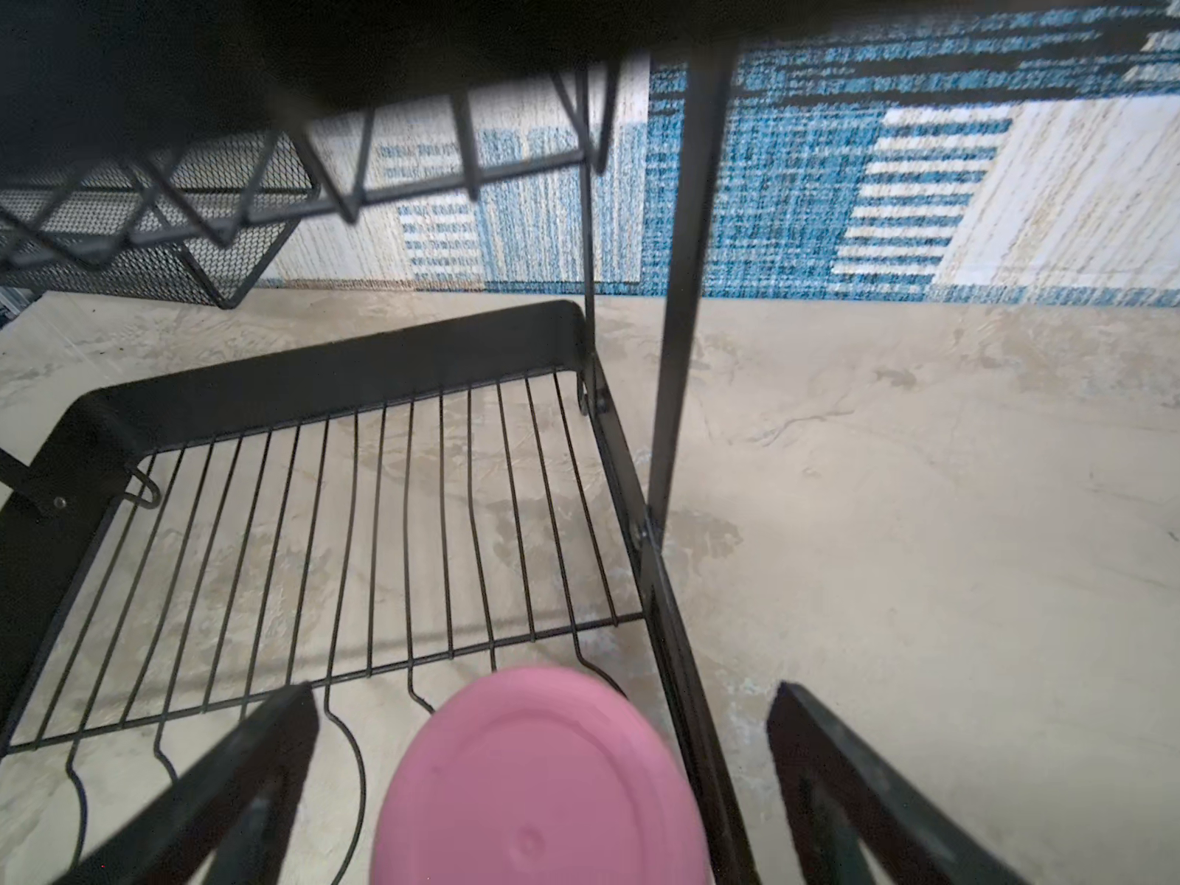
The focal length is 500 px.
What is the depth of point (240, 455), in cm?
31.5
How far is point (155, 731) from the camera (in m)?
0.212
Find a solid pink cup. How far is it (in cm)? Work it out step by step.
Location: (538, 782)
Edges: (394, 776), (684, 776)
Span in pixels = 684 - 394 = 290 px
Actual span ≈ 5.6 cm
Distance = focal length × actual span / span in pixels = 500 × 5.6 / 290 = 9.7 cm
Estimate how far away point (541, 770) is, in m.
0.093
